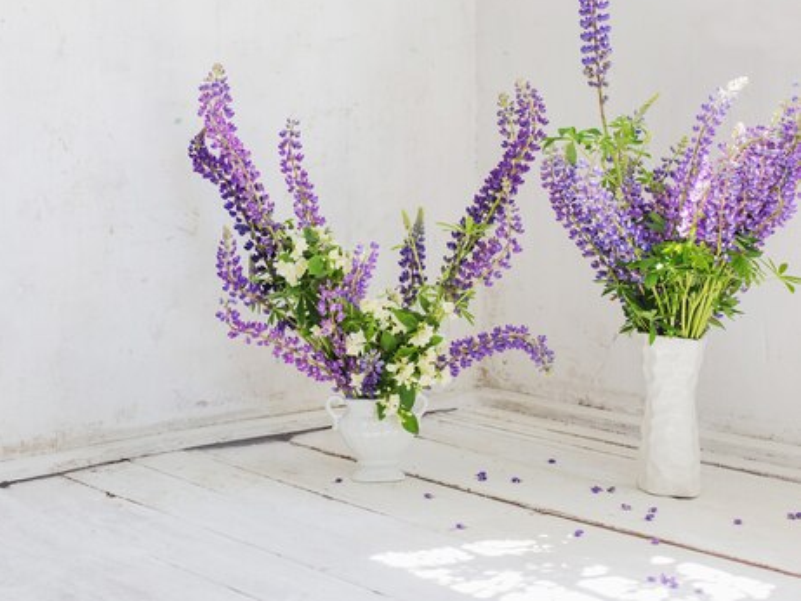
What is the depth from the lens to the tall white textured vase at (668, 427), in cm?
268.6
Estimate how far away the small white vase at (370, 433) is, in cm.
280.1
